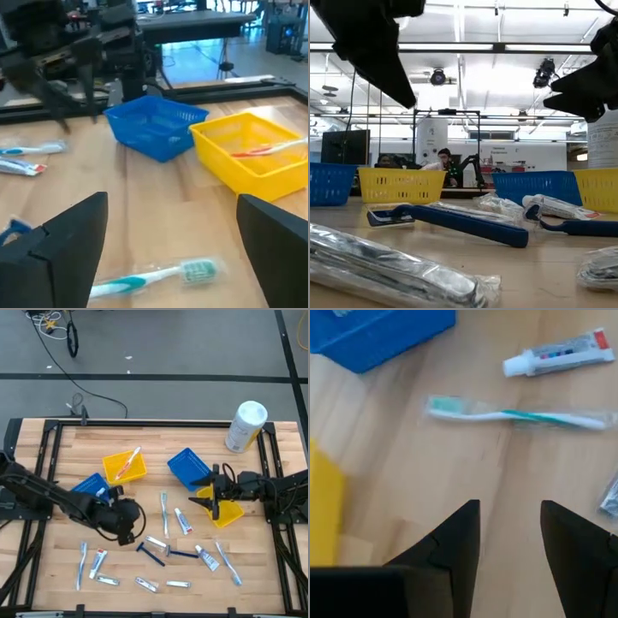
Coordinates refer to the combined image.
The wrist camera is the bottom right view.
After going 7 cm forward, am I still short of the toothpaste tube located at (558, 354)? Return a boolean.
True
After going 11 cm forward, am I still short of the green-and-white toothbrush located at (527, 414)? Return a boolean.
True
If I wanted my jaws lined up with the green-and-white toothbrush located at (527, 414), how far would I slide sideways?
Just about 2.5 cm to the right.
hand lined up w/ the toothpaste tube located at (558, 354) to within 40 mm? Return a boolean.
False
